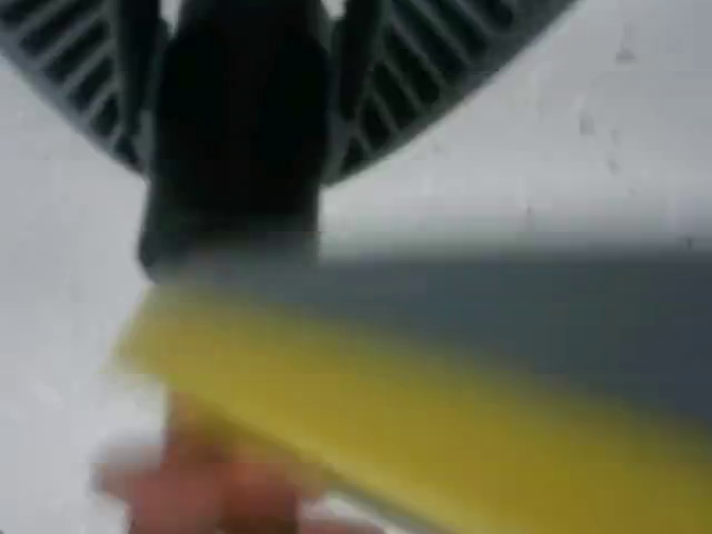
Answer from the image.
**Question:** what depth is the point at <32, 340> at
Reply in plain English.
**Answer:** 0.264m or so.

**Question:** What distance is the point at <65, 286> from the camera at? Reply in plain English.
**Answer:** About 0.284m.

**Question:** Which object has the greater depth, the point at <38, 272> or the point at <160, 73>? Reply in plain English.
**Answer:** The point at <38, 272> sits farther back.

**Question:** Estimate the true distance between the point at <160, 73> and the point at <38, 272>. Reply in plain English.
**Answer:** Roughly 0.259m in a straight line.

**Question:** Find the distance between the point at <32, 340> and the point at <65, 286>. Reply in plain English.
**Answer:** The distance is about 0.035m.

